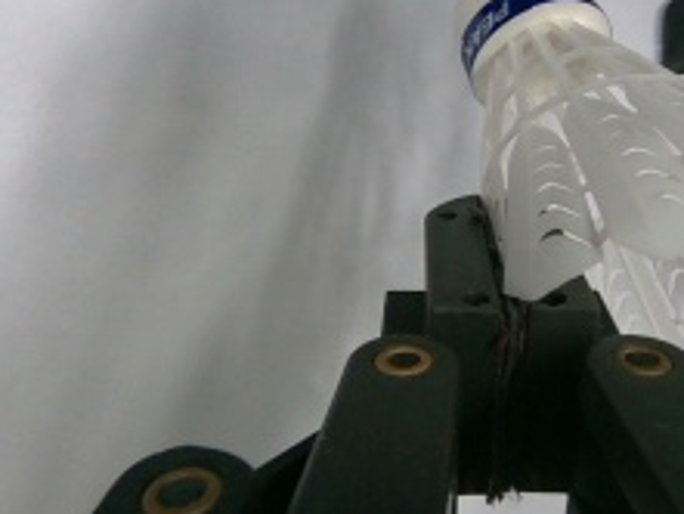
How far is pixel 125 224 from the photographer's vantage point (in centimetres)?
17.7

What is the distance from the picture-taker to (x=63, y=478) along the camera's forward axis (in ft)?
0.538

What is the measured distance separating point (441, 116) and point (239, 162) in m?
0.059

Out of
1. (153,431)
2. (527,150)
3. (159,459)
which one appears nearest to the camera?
(159,459)

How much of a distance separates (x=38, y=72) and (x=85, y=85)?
0.039 ft

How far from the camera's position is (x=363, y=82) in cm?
19.3

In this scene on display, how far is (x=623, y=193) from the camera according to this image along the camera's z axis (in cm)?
7.6

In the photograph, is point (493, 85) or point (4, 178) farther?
point (4, 178)

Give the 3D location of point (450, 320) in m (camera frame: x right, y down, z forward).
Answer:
(0.013, 0.008, 0.081)

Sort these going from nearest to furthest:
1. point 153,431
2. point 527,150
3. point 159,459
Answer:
point 159,459, point 527,150, point 153,431

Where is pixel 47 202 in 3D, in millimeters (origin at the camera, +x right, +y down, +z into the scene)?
(-72, -14, 177)

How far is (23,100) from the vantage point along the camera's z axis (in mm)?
181

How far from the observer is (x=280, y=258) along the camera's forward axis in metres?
0.180

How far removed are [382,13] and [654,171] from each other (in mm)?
140

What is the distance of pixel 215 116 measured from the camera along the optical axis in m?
0.186

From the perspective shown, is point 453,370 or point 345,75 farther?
point 345,75

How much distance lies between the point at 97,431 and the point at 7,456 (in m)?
0.019

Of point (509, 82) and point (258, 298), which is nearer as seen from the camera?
point (509, 82)

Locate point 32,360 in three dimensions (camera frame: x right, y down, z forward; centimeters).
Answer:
(-7.2, 2.4, 16.9)

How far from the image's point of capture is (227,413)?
0.170 m

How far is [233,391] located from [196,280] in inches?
1.16

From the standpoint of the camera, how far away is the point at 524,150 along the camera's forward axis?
0.085 m

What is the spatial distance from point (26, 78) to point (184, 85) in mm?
39
